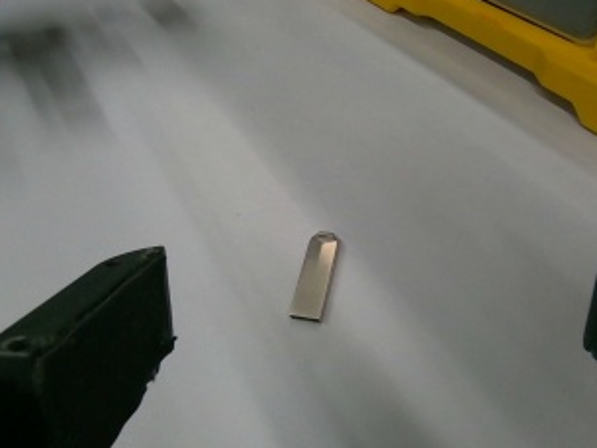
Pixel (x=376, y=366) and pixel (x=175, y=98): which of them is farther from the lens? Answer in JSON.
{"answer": "pixel (x=175, y=98)"}
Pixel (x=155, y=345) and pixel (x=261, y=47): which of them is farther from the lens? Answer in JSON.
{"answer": "pixel (x=261, y=47)"}
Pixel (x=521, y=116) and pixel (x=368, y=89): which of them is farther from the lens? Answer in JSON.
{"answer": "pixel (x=368, y=89)"}
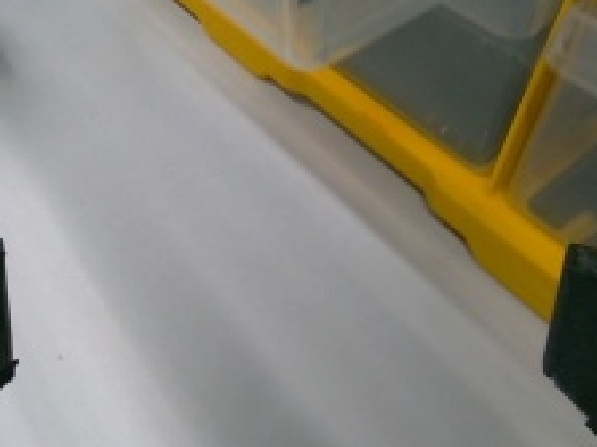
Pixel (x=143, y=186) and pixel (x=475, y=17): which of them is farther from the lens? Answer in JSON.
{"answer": "pixel (x=143, y=186)"}
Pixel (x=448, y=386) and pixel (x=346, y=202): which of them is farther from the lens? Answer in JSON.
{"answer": "pixel (x=346, y=202)"}
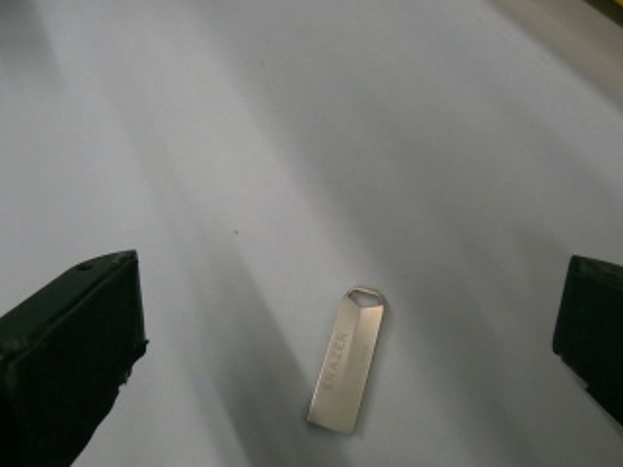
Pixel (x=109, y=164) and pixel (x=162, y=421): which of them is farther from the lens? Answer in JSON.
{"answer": "pixel (x=109, y=164)"}
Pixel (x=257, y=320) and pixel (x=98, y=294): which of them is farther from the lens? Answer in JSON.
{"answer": "pixel (x=257, y=320)"}
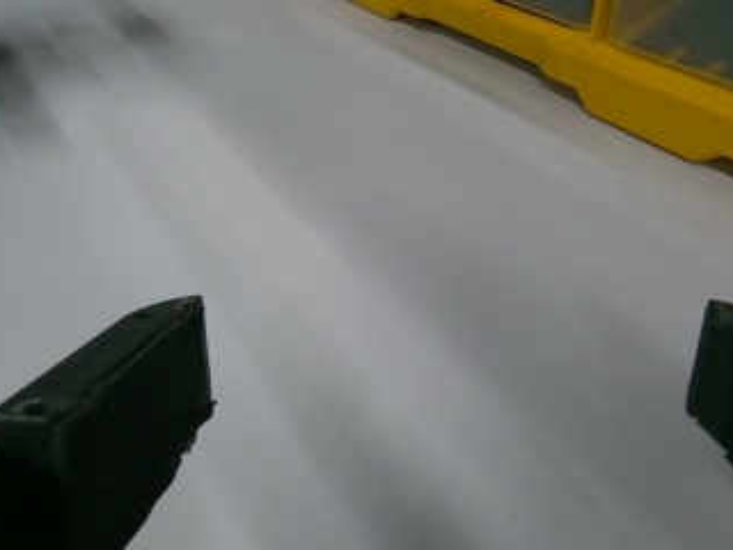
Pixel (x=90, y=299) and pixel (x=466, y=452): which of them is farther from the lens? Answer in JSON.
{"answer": "pixel (x=90, y=299)"}
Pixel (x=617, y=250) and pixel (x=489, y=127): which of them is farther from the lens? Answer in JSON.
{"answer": "pixel (x=489, y=127)"}
